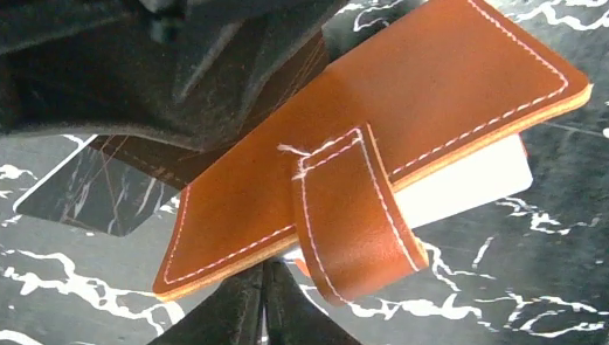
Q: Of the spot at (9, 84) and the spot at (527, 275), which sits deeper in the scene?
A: the spot at (527, 275)
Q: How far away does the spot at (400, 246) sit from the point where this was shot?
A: ~3.8 in
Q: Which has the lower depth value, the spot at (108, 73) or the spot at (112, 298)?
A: the spot at (108, 73)
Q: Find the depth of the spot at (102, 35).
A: ~2.9 in
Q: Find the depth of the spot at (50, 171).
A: ~8.3 in
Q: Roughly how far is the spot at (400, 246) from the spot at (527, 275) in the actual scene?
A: ~6.2 in
